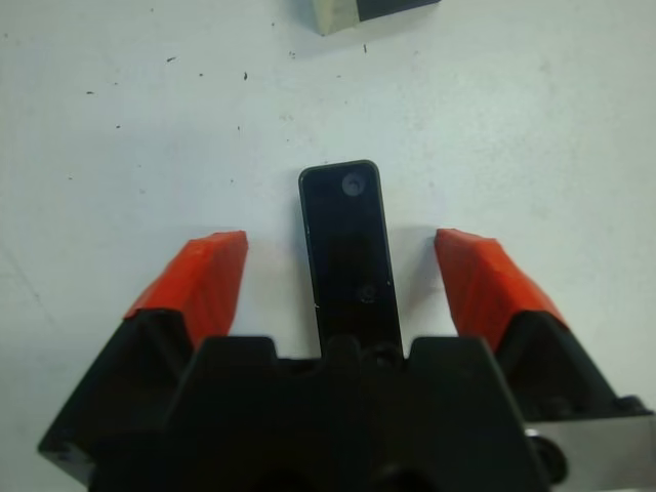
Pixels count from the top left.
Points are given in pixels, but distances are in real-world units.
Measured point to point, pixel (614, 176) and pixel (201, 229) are 15.9 cm apart.
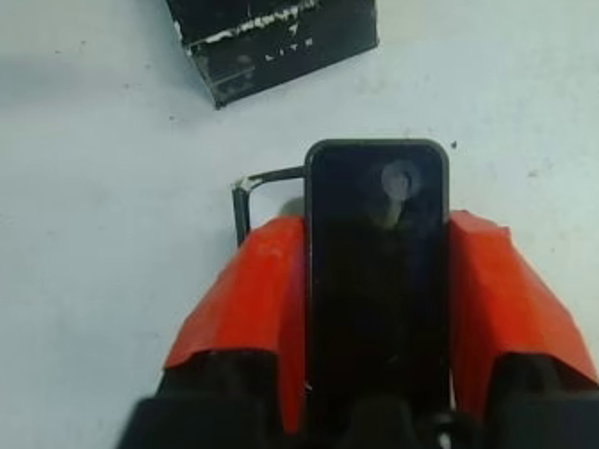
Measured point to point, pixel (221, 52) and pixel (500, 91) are 7.9 cm apart.
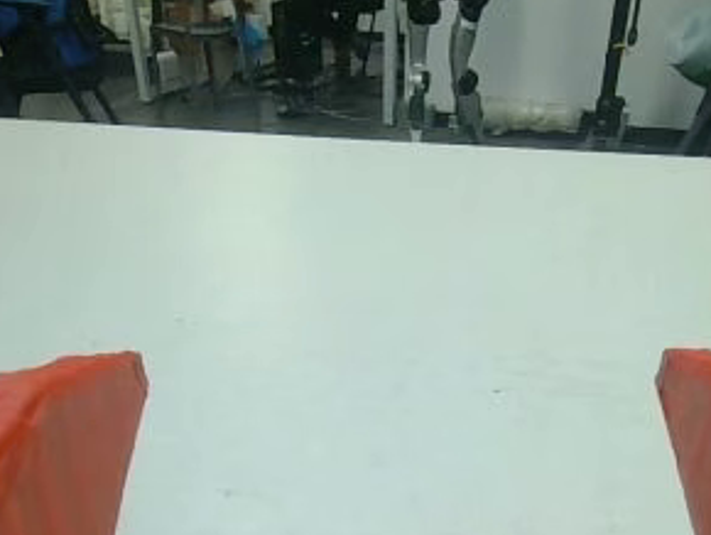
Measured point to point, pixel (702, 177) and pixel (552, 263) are 21.4 cm apart.
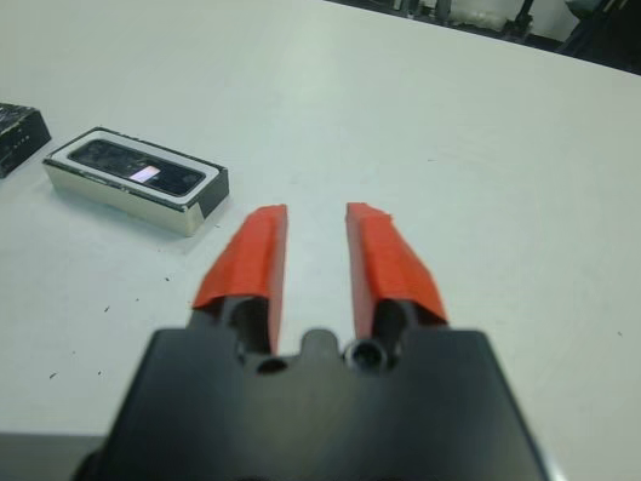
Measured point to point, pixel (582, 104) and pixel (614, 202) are 18.7 cm apart.
